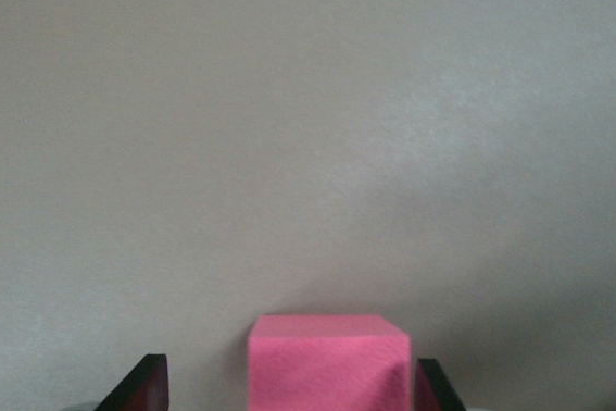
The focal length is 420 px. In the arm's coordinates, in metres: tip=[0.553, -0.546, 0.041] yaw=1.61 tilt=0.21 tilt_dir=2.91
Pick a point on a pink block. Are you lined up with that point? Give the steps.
Pink block: pixel (328, 394)
Going straight down, the gripper lands at: (292, 379)
Offset right in the picture ~ 0.013 m
Offset up in the picture ~ -0.004 m
Picture right, in the arm's axes = (cos(yaw), sin(yaw)) = (cos(1.61), sin(1.61)) = (-0.039, 0.999)
Picture up, in the arm's axes = (-sin(yaw), cos(yaw)) = (-0.999, -0.039)
Move = offset right * picture right + offset up * picture up = 0.013 * (-0.039, 0.999) + (-0.004) * (-0.999, -0.039) = (0.003, 0.013) m
New position = tip + move = (0.553, -0.546) + (0.003, 0.013) = (0.556, -0.533) m
Distance to move = sqrt(0.003**2 + 0.013**2) = 0.013 m
Lined up (within 0.02 m)? 0.013 < 0.02, so yes
